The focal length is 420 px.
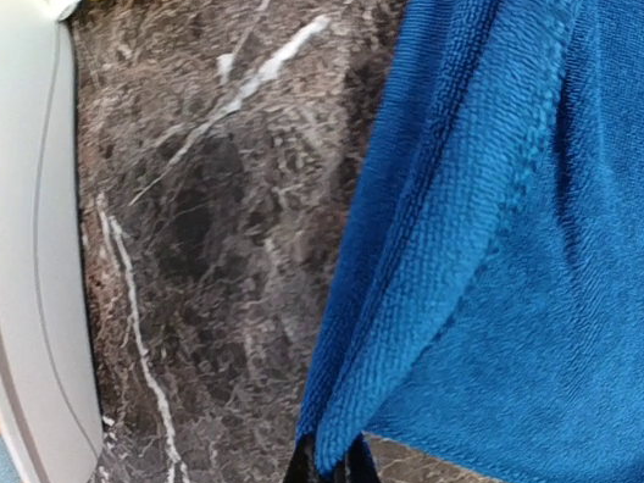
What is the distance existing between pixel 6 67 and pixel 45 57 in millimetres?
25

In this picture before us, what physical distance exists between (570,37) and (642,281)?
78 mm

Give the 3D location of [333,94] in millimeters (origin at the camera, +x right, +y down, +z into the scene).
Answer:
(4, -48, 131)

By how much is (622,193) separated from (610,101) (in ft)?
0.09

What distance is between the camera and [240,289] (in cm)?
16.4

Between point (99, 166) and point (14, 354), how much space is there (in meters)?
0.10

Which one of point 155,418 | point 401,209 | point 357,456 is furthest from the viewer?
point 155,418

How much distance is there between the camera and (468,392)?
136 millimetres

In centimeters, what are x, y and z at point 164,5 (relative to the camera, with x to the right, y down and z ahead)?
(-6.5, -9.6, 14.4)

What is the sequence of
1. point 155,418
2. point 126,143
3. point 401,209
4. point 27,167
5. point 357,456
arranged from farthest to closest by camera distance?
point 155,418 → point 126,143 → point 27,167 → point 401,209 → point 357,456

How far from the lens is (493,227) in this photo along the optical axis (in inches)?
4.24

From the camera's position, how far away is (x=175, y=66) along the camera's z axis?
14.9 centimetres

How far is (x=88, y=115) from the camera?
17.2 cm

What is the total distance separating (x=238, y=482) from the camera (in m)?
0.20

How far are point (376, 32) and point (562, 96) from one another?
0.06 m

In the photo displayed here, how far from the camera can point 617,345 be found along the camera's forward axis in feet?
0.37

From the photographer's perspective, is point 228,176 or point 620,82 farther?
point 228,176

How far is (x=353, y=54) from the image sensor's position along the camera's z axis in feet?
0.41

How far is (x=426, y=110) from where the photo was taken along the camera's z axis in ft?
0.36

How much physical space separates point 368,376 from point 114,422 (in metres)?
0.22

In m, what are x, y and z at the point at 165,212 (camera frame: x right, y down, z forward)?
(-0.066, -0.012, 0.168)

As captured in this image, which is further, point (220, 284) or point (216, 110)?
point (220, 284)

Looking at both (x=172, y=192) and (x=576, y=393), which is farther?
(x=172, y=192)
